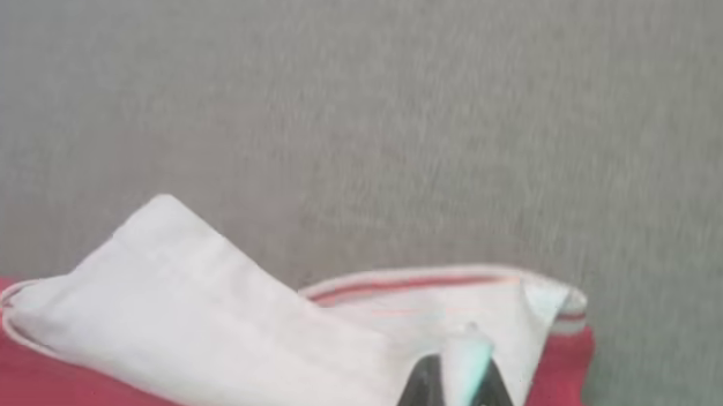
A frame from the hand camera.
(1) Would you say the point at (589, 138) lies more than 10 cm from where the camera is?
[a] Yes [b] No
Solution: a
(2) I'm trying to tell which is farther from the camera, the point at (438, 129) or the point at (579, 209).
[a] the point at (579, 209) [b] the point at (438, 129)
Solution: b
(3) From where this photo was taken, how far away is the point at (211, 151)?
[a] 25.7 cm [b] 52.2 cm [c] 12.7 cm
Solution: a
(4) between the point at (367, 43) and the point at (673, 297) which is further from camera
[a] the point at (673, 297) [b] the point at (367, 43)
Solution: b
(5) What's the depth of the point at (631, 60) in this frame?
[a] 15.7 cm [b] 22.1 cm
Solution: b
